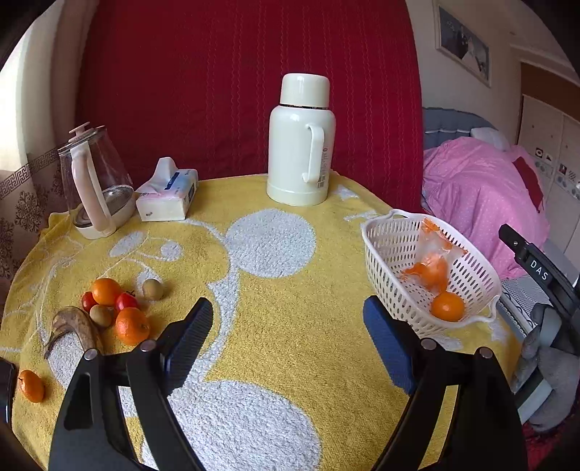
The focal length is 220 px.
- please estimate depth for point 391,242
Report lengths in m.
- Point 391,242 sits about 0.27 m away.
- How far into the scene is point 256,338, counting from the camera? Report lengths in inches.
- The depth is 8 in.
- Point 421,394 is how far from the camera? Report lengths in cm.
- Maybe 5 cm.
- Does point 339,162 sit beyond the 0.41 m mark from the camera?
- Yes
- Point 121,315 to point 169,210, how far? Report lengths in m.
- roughly 0.22 m
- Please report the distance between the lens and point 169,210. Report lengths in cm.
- About 34 cm.
